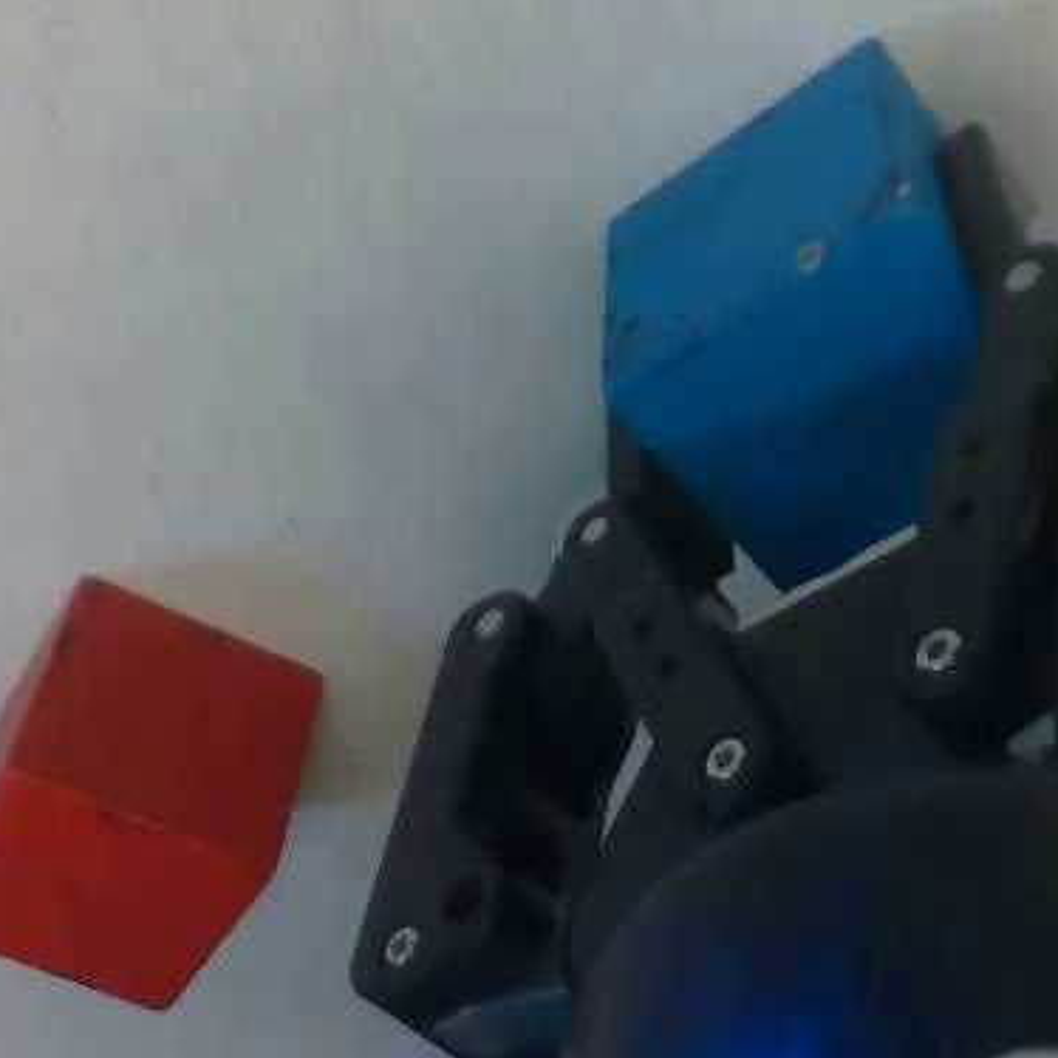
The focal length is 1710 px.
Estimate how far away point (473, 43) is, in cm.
25.0
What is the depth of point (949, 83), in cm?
25.2
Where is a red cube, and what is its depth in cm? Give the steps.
Pixel: (123, 821)
Opposite edges: (59, 974), (205, 627)
Span in the image = √((205 - 59)² + (974 - 627)²) = 376 px
True span ≈ 6.7 cm
Depth = focal length × true span / span in the image = 1710 × 6.7 / 376 = 30.5 cm
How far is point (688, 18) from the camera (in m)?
0.247
